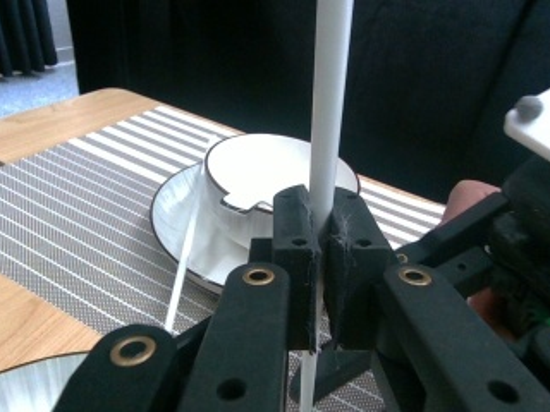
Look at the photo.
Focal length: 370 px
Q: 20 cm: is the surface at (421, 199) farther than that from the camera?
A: Yes.
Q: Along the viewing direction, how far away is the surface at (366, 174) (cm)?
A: Roughly 129.1 cm.
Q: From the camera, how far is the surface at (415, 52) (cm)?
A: Roughly 105.6 cm.
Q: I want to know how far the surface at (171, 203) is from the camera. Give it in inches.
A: Roughly 12.0 in.
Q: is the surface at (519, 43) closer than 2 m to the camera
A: Yes.
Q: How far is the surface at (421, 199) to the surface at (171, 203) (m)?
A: Roughly 0.274 m.
